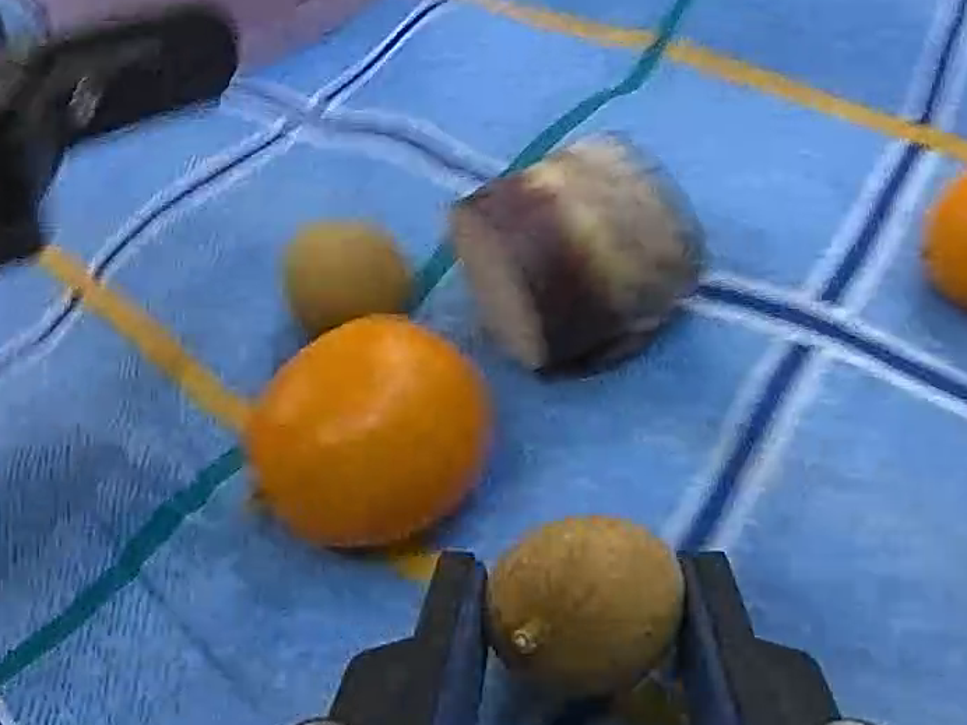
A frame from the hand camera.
For moving the cut purple-skinned chunk to the small round brownish-yellow fruit near (587, 608), state the direction in the image: up or down. -> down
Is the small round brownish-yellow fruit near (587, 608) too wide relative to a 1 cm gripper opening? Yes or no? -> yes
